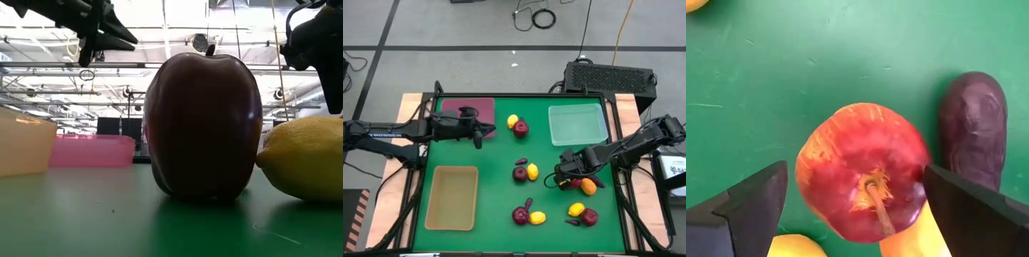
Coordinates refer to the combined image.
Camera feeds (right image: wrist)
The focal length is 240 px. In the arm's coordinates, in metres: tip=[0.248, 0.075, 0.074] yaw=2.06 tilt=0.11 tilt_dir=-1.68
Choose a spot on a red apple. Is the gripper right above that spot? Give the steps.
Red apple: at (863, 180)
Going straight down, the gripper lands at: (857, 170)
Gap right in the image ≈ 0.003 m
Gap up in the image ≈ -0.001 m
Image right, in the arm's axes = (cos(yaw), sin(yaw)) = (cos(2.06), sin(2.06)) = (-0.470, 0.883)
Image up, in the arm's axes = (-sin(yaw), cos(yaw)) = (-0.883, -0.470)
Move = gap right × image right + gap up × image up = 0.003 × (-0.470, 0.883) + (-0.001) × (-0.883, -0.470) = (-0.001, 0.003) m
Target = tip + move = (0.248, 0.075) + (-0.001, 0.003) = (0.247, 0.078) m
Distance to move = √((-0.001)² + 0.003²) = 0.003 m
Lined up (within 0.02 m)? 0.003 < 0.02, so yes
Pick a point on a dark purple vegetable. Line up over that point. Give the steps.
Dark purple vegetable: at (972, 126)
Going straight down, the gripper lands at: (857, 170)
Gap right in the image ≈ 0.071 m
Gap up in the image ≈ 0.011 m
Image right, in the arm's axes = (cos(yaw), sin(yaw)) = (cos(2.06), sin(2.06)) = (-0.470, 0.883)
Image up, in the arm's axes = (-sin(yaw), cos(yaw)) = (-0.883, -0.470)
Move = gap right × image right + gap up × image up = 0.071 × (-0.470, 0.883) + 0.011 × (-0.883, -0.470) = (-0.043, 0.058) m
Target = tip + move = (0.248, 0.075) + (-0.043, 0.058) = (0.205, 0.133) m
Distance to move = √((-0.043)² + 0.058²) = 0.072 m
Lined up before moving (within 0.02 m)? 0.072 ≥ 0.02, so no
